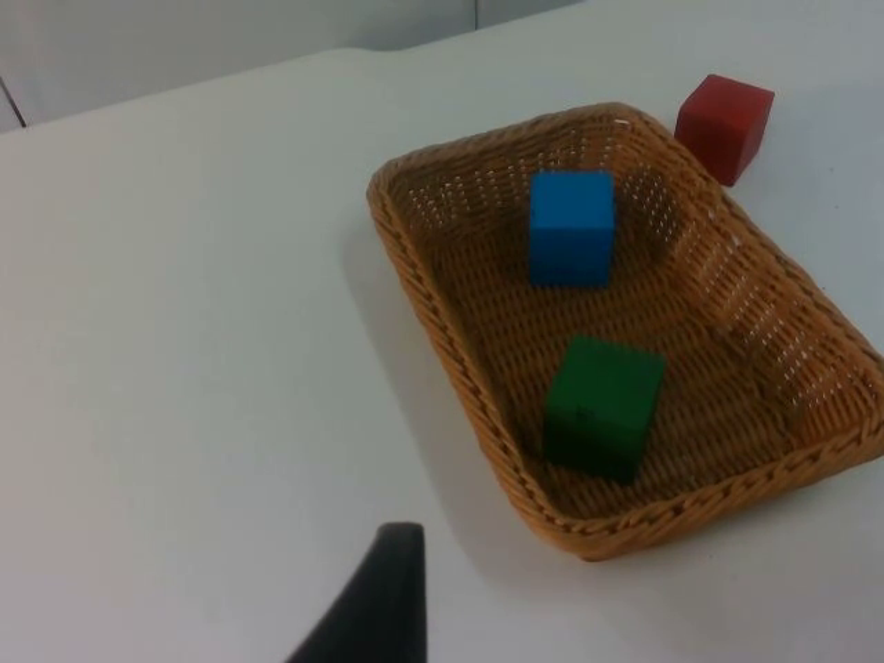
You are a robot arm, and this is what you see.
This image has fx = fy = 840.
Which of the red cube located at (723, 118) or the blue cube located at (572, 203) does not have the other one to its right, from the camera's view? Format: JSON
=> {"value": "the red cube"}
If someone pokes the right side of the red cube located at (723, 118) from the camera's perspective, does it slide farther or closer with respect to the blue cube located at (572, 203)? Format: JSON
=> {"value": "closer"}
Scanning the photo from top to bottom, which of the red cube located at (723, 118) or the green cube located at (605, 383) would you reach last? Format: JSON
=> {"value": "the green cube"}
